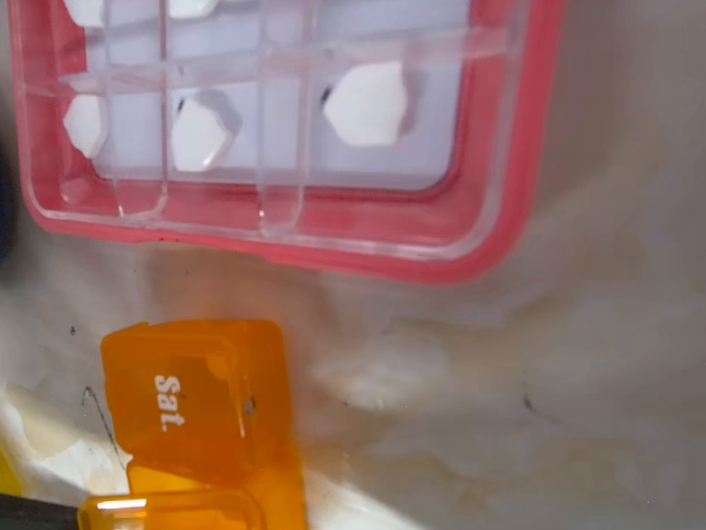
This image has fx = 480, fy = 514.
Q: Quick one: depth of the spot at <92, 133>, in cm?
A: 11.3cm
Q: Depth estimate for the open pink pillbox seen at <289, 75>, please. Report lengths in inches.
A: 3.9in
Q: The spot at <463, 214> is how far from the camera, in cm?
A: 8.5cm
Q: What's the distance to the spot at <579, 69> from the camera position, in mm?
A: 90mm
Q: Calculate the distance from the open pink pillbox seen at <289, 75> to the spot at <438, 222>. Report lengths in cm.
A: 4.0cm
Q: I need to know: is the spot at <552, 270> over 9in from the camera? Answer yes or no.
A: No
